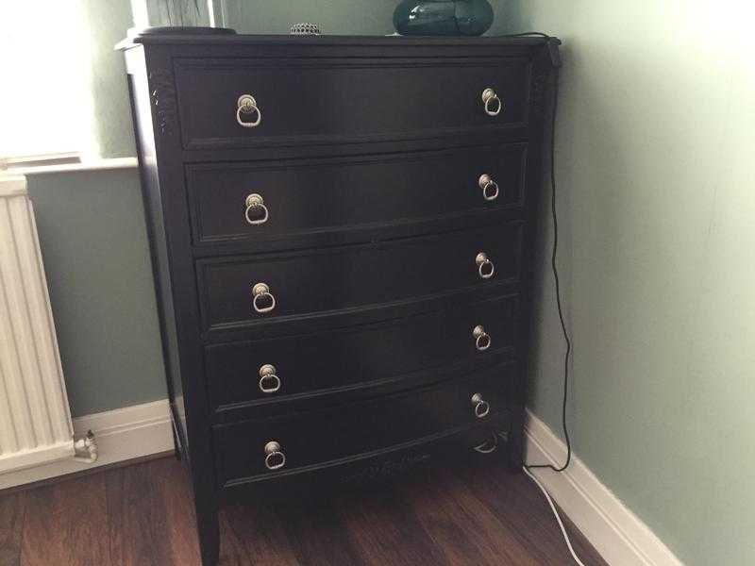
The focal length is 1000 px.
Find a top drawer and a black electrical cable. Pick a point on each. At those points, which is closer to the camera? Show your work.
Top drawer: at (343, 100), depth ~ 208.5 cm
Black electrical cable: at (553, 258), depth ~ 240.6 cm
Comparison: 208.5 < 240.6
Answer: top drawer
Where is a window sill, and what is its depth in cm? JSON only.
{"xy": [76, 167], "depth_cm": 242.7}
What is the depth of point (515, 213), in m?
2.33
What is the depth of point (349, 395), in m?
2.28
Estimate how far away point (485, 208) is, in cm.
228.7
